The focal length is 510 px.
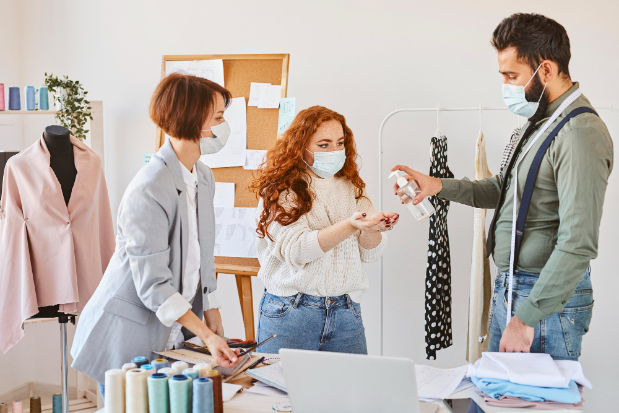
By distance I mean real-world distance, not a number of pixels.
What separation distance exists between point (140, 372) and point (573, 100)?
4.61ft

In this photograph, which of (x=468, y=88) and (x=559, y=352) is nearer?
(x=559, y=352)

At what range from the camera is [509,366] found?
1.31m

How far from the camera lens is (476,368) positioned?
1355 millimetres

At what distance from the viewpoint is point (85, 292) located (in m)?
2.46

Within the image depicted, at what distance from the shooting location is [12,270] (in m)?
2.36

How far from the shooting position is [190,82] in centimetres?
153

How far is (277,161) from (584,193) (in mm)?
1056

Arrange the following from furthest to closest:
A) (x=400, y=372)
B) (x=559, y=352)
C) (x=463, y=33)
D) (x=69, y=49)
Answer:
(x=69, y=49)
(x=463, y=33)
(x=559, y=352)
(x=400, y=372)

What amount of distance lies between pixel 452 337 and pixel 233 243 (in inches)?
51.1

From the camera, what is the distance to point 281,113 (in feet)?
8.71

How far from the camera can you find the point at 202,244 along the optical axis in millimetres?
1609

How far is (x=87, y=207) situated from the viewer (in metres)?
2.47

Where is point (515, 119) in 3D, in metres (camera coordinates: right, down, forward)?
(1.14, -0.48, 2.80)

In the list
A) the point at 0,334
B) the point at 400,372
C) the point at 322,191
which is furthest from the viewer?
the point at 0,334

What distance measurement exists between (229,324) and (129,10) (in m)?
2.23

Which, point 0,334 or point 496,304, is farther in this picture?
point 0,334

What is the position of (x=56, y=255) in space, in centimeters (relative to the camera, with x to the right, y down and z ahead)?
(-119, 23, 238)

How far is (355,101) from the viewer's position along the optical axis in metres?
3.06

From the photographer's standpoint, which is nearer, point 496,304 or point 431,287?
point 496,304

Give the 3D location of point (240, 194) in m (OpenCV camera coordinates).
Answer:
(-0.38, -0.06, 2.77)

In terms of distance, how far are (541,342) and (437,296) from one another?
37.1 inches

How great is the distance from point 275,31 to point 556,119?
210 cm
